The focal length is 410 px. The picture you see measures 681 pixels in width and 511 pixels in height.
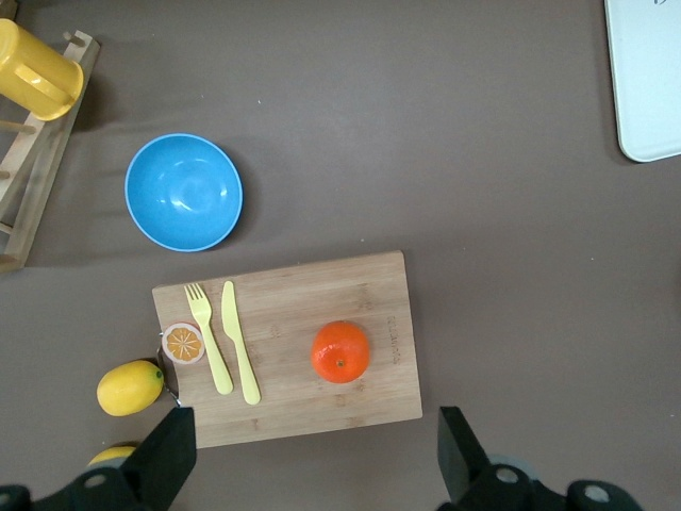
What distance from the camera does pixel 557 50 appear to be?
0.50 meters

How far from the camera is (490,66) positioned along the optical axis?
498 millimetres

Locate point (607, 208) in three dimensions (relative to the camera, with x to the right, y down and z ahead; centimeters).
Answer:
(34.3, -6.8, 53.3)

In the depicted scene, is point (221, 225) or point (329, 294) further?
point (329, 294)

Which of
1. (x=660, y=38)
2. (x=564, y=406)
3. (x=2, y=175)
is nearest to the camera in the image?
(x=2, y=175)

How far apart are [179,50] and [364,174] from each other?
266mm

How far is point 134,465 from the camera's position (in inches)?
4.52

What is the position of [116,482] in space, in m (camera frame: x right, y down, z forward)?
(-0.057, 0.056, 0.103)

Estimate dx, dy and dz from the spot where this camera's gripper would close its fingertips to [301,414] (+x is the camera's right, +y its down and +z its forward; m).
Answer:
(-0.048, 0.152, 0.406)

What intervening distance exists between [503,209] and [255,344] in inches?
14.56

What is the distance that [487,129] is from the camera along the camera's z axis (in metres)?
0.51

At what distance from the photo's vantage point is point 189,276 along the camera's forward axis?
0.54 meters

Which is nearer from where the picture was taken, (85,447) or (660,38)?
(660,38)

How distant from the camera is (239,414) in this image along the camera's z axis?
568 millimetres

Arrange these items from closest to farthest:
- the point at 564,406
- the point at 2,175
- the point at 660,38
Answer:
1. the point at 2,175
2. the point at 660,38
3. the point at 564,406

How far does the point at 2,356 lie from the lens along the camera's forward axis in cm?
55.9

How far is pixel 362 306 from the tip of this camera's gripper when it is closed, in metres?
0.38

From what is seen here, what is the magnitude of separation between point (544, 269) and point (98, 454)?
0.68m

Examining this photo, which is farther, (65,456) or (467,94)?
(65,456)

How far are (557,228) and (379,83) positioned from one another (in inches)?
11.62

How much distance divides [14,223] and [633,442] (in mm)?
896

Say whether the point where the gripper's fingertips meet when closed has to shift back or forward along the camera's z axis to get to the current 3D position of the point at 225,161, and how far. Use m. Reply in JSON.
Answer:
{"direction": "forward", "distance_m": 0.308}

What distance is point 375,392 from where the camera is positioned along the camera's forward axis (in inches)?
22.24

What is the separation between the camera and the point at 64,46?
1.598 ft

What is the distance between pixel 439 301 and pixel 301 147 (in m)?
0.27

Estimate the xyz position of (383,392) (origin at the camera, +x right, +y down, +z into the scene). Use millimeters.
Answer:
(55, 181, 565)

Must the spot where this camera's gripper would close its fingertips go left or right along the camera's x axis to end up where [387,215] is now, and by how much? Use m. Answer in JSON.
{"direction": "right", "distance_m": 0.067}
